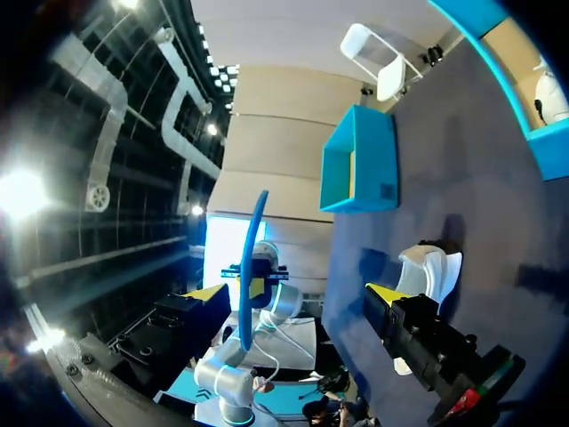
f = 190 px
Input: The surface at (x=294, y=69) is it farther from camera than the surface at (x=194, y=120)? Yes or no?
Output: No
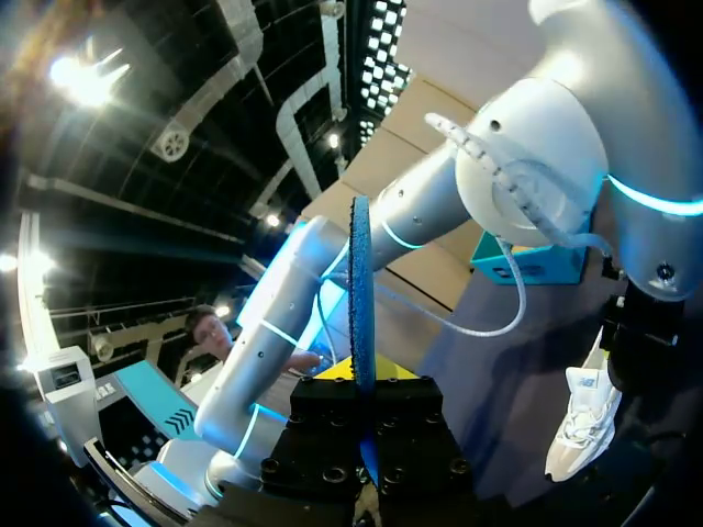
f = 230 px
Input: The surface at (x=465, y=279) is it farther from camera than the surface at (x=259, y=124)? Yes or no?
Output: No
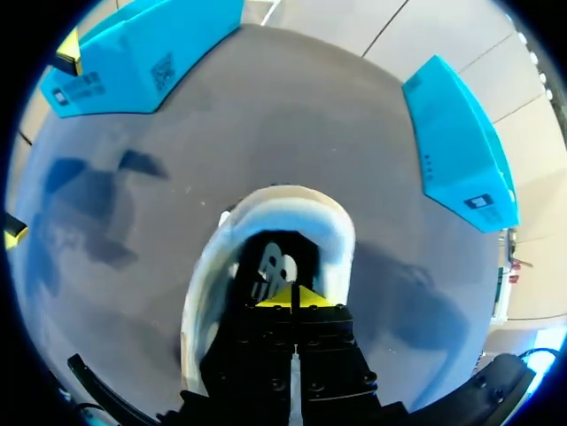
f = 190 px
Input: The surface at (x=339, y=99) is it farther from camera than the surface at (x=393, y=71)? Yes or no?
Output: No
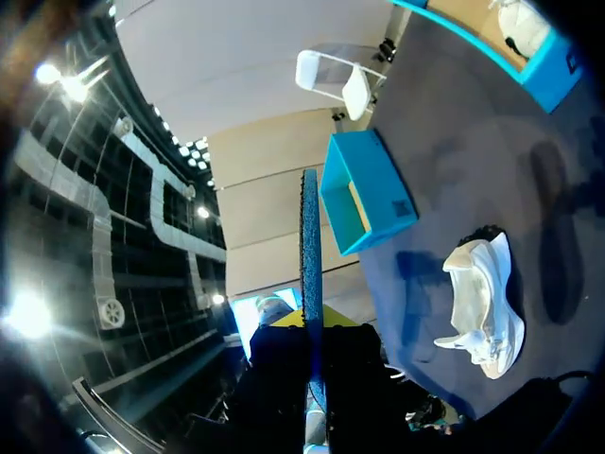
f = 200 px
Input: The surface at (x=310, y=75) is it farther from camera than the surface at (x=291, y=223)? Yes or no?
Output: No
